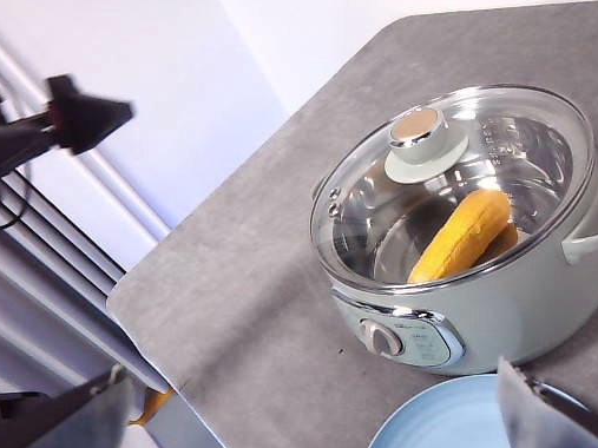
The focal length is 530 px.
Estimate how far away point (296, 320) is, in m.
0.634
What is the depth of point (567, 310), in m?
0.406
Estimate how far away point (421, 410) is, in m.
0.459
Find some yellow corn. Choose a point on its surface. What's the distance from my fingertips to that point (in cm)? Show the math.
Where the fingertips would meet: at (317, 381), depth ≈ 13.4 cm
Yellow corn: at (461, 237), depth ≈ 47.0 cm
Forward = object depth - fingertip depth = 47.0 - 13.4 = 33.6 cm
Right of the fingertips ≈ 12.7 cm
Down from the fingertips ≈ -6.3 cm
Straight-line distance = √(forward² + right² + down²) = √(33.6² + 12.7² + (-6.3)²) = 36.5 cm
